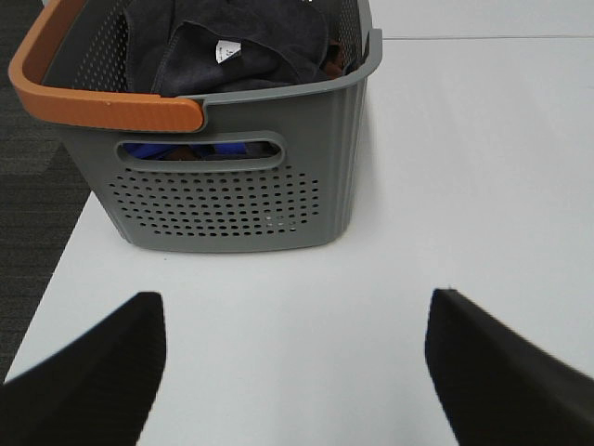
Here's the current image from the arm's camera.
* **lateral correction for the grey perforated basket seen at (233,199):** left
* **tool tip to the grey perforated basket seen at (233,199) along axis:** 24.8 centimeters
